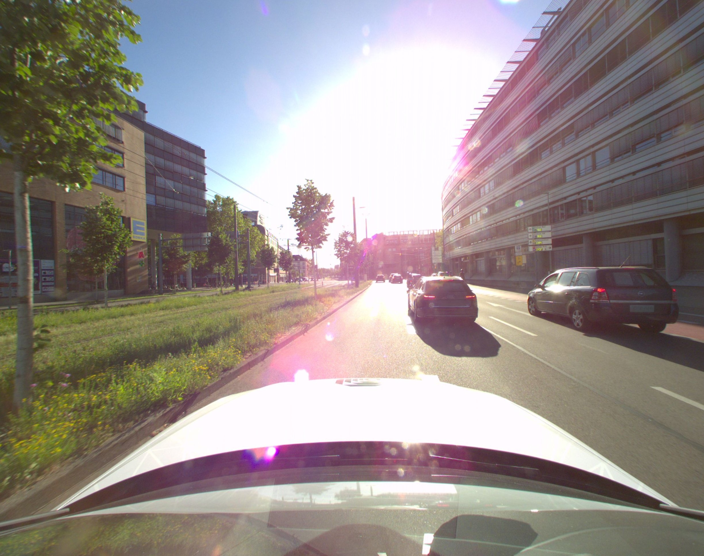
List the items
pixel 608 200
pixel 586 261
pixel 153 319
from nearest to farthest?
pixel 153 319, pixel 608 200, pixel 586 261

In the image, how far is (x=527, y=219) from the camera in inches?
1184

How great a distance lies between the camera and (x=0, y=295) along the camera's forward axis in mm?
25595

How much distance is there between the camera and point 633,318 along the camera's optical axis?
19.9ft

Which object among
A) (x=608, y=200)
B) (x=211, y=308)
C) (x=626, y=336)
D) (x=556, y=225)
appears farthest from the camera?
(x=556, y=225)

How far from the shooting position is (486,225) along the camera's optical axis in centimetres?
3934

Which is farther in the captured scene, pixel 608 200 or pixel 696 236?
pixel 608 200

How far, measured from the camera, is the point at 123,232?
16647mm

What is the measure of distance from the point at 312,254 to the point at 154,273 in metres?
53.8

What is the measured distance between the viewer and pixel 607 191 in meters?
20.5

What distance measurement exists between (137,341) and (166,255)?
36.3 m

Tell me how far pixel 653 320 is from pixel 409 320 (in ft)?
18.6

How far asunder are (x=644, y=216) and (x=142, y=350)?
88.7 feet

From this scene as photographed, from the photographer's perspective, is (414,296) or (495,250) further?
(495,250)

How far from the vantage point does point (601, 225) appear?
2107 centimetres

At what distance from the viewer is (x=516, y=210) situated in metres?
31.9

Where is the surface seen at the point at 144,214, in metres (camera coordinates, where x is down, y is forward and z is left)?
(-8.99, 40.02, 29.80)

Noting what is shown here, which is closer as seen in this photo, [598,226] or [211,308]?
[211,308]

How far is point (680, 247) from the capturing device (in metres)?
16.9

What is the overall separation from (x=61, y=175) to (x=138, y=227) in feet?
148

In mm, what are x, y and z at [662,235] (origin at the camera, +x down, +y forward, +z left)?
(-2768, 17999, -20426)

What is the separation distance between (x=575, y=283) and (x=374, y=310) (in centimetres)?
675

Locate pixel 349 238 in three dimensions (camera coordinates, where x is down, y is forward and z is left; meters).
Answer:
(-3.56, 25.07, 0.21)
